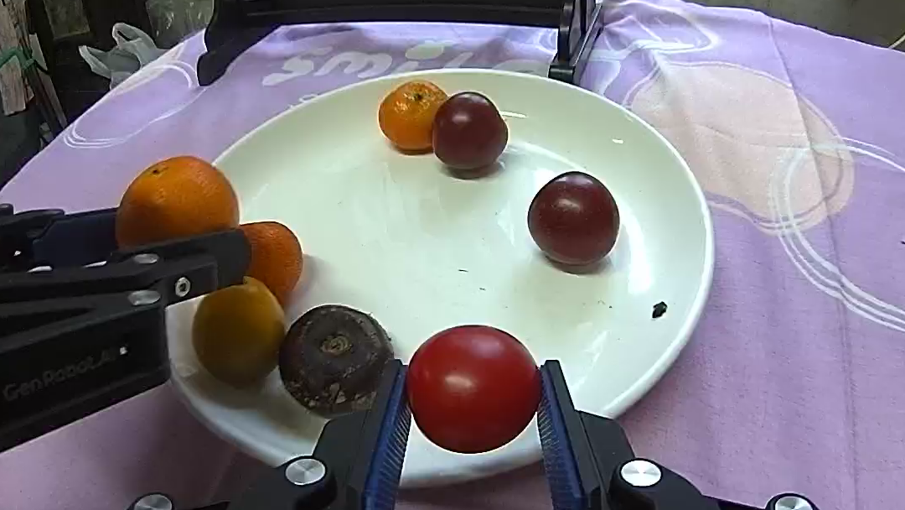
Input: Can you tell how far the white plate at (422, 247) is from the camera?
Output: 24.4 centimeters.
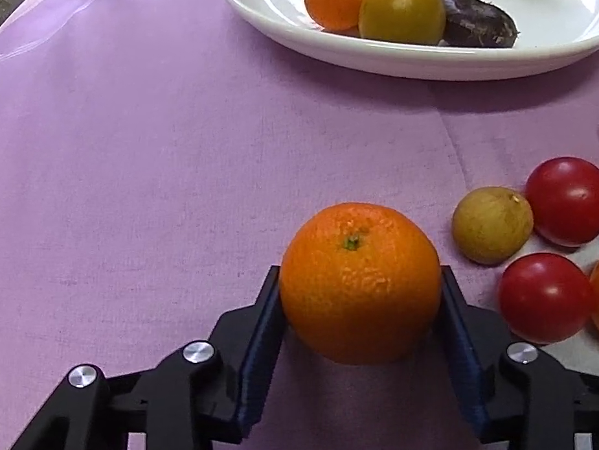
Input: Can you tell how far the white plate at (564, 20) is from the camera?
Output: 20.9 centimeters.
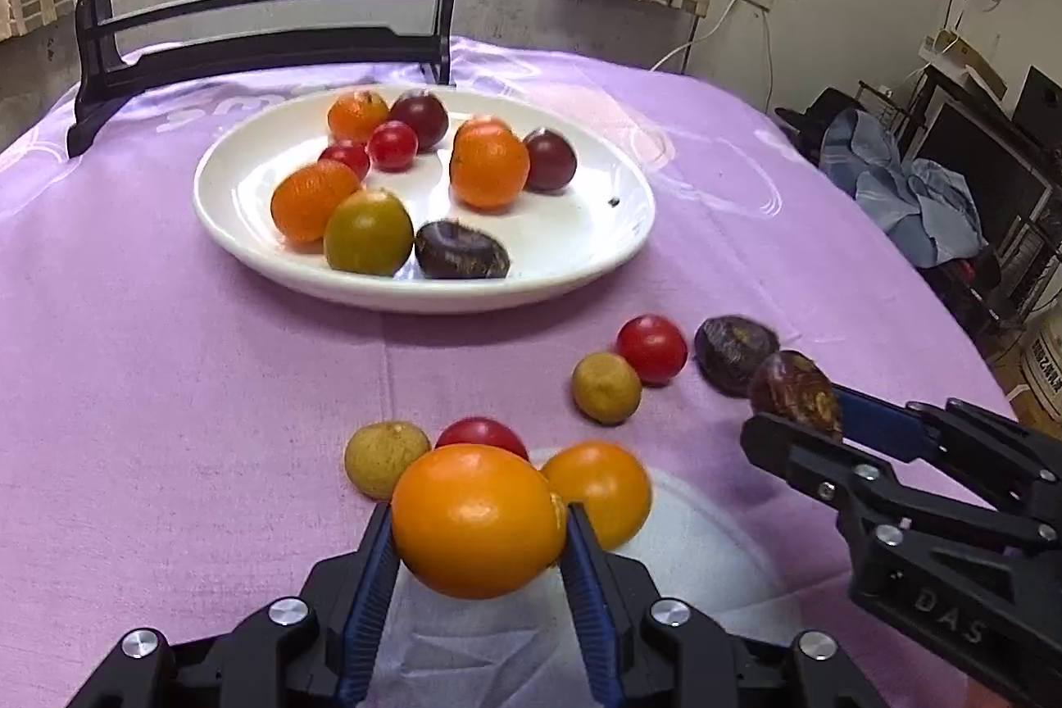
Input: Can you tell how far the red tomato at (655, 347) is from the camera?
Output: 19.9 centimeters.
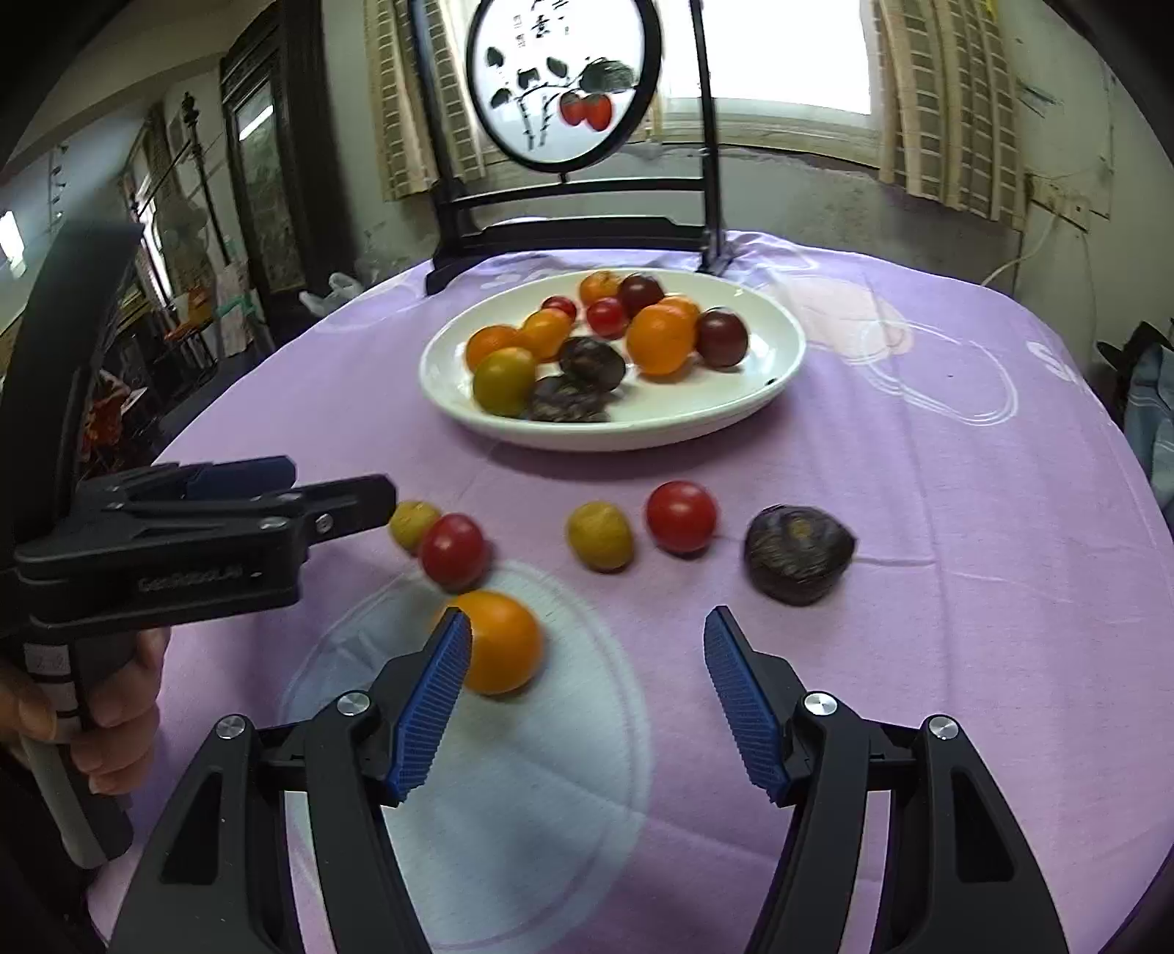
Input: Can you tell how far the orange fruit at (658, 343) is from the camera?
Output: 25.1 centimeters.
